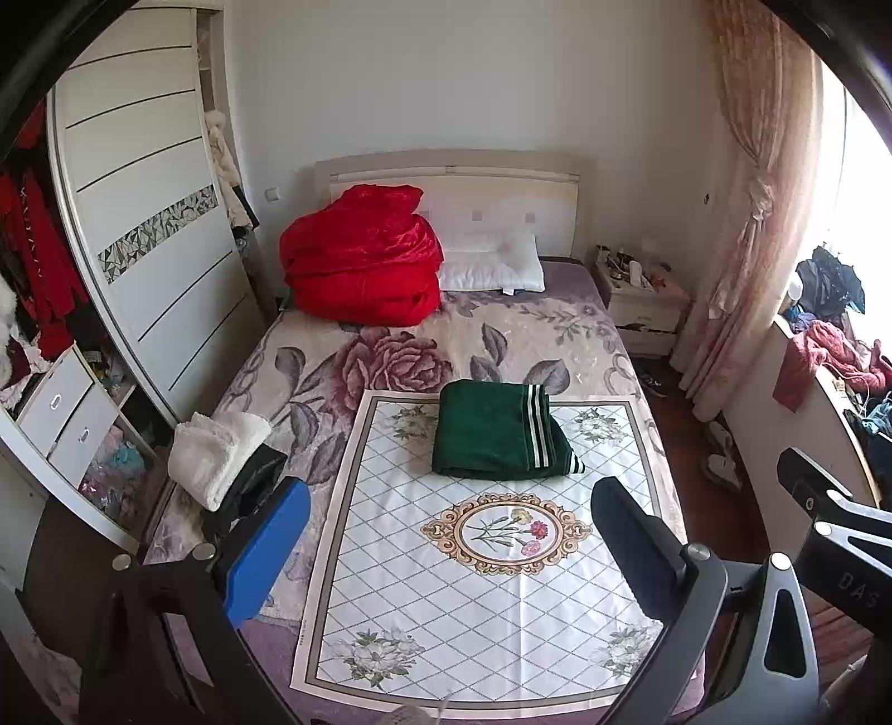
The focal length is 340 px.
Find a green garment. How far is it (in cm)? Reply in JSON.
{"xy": [497, 433], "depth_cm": 67.0}
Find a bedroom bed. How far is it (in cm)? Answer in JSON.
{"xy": [558, 318], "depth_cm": 123.6}
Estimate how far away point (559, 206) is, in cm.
144.2
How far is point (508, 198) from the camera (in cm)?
143.0
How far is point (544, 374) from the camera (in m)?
1.03
